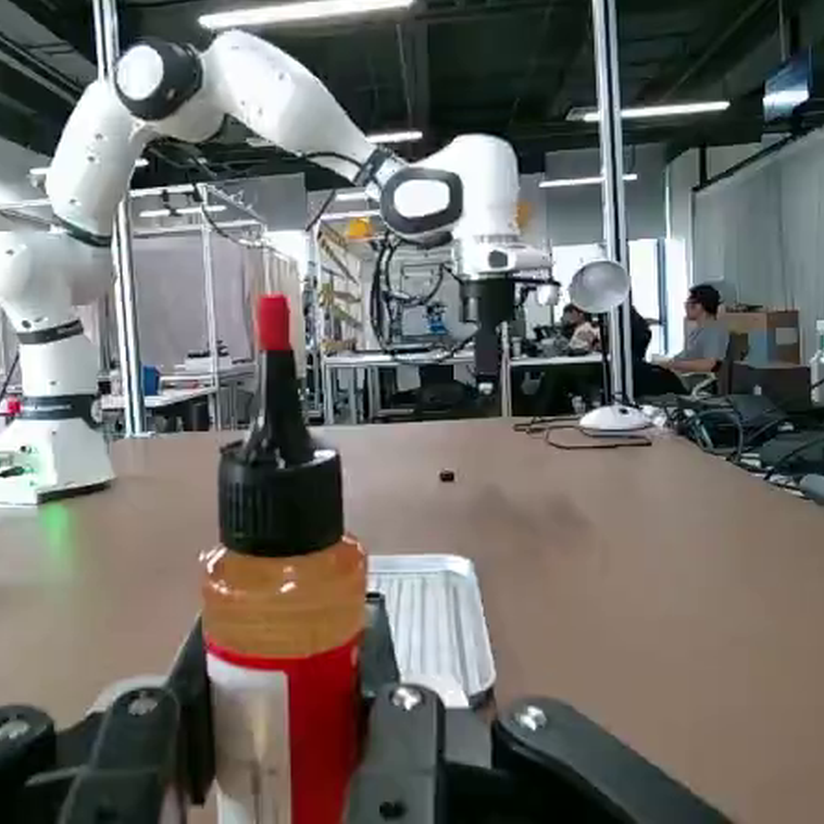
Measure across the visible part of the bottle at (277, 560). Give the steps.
Real span ≈ 2.8 cm
Opposite edges: (200, 560), (365, 560)
Span in pixels = 365 − 200 = 165 px
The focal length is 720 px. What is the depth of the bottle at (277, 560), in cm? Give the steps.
Depth = focal length × real span ÷ span in pixels = 720 × 2.8 ÷ 165 = 12.2 cm
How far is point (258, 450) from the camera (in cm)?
11.7
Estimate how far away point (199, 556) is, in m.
0.740
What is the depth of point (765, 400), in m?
1.266
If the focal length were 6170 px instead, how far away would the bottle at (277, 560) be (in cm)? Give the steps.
Depth = focal length × real span ÷ span in pixels = 6170 × 2.8 ÷ 165 = 104.7 cm
